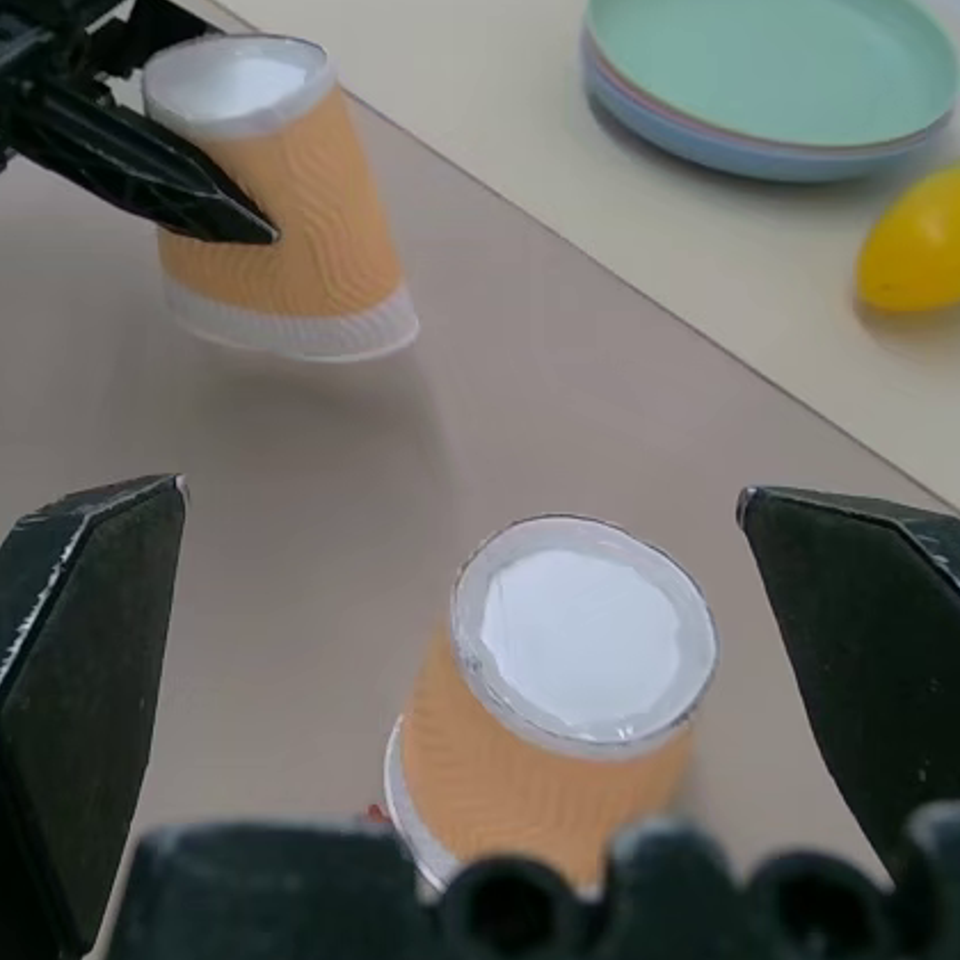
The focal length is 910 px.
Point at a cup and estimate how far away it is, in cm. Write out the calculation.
Pixel: (318, 296)
Edges: (207, 38), (307, 356)
Span in pixels = √((307 - 207)² + (356 - 38)²) = 333 px
Real span ≈ 10.1 cm
Distance = focal length × real span / span in pixels = 910 × 10.1 / 333 = 27.6 cm
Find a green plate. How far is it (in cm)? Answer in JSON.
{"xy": [762, 40], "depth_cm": 50.2}
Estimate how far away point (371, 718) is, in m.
0.252
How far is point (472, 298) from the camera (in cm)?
37.9
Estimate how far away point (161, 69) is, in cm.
25.7
